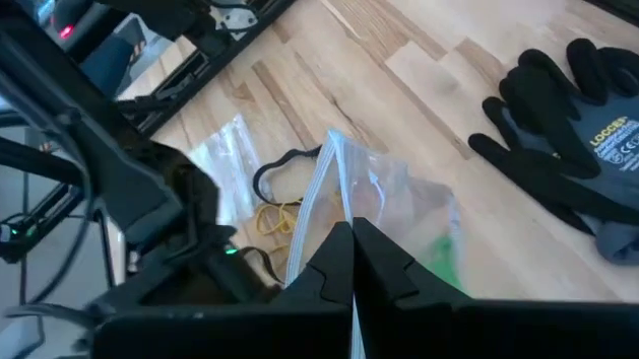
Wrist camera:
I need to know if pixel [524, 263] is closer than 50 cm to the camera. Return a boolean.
True
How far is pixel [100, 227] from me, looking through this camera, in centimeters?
Around 60.1 cm
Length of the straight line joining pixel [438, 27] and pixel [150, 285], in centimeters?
Around 41.2 cm
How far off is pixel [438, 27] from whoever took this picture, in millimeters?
Around 407 mm
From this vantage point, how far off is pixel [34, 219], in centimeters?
Around 69.4 cm
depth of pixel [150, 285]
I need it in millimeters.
Around 205 mm
